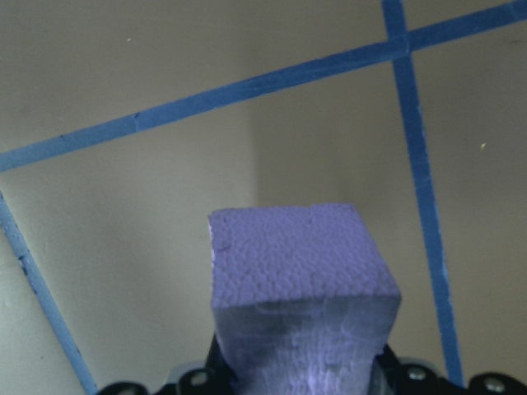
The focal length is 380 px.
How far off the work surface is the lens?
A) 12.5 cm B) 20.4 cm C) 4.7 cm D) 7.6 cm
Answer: B
